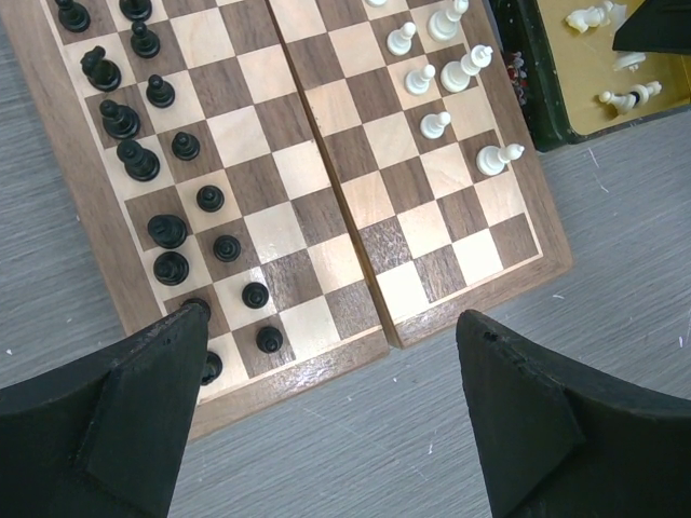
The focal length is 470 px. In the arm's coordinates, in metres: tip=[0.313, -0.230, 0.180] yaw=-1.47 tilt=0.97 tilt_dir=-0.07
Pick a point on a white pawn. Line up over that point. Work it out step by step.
White pawn: at (495, 157)
Where the gripper would land: (280, 307)
Offset right in the picture ≈ 0.139 m
Offset up in the picture ≈ 0.098 m
Picture right, in the arm's axes = (cos(yaw), sin(yaw)) = (cos(-1.47), sin(-1.47)) = (0.101, -0.995)
Picture up, in the arm's axes = (-sin(yaw), cos(yaw)) = (0.995, 0.101)
Move = offset right × picture right + offset up × picture up = 0.139 × (0.101, -0.995) + 0.098 × (0.995, 0.101) = (0.112, -0.128) m
Goal = tip + move = (0.313, -0.230) + (0.112, -0.128) = (0.425, -0.358) m
Length of the move = √(0.112² + (-0.128)²) = 0.170 m
Lined up already (within 0.02 m)? 0.170 ≥ 0.02, so no
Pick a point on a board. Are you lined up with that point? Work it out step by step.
Board: at (457, 231)
Where the gripper would land: (280, 307)
Offset right in the picture ≈ 0.117 m
Offset up in the picture ≈ 0.050 m
Picture right, in the arm's axes = (cos(yaw), sin(yaw)) = (cos(-1.47), sin(-1.47)) = (0.101, -0.995)
Picture up, in the arm's axes = (-sin(yaw), cos(yaw)) = (0.995, 0.101)
Move = offset right × picture right + offset up × picture up = 0.117 × (0.101, -0.995) + 0.050 × (0.995, 0.101) = (0.062, -0.111) m
Goal = tip + move = (0.313, -0.230) + (0.062, -0.111) = (0.375, -0.341) m
Length of the move = √(0.062² + (-0.111)²) = 0.127 m
Lined up (within 0.02 m)? 0.127 ≥ 0.02, so no
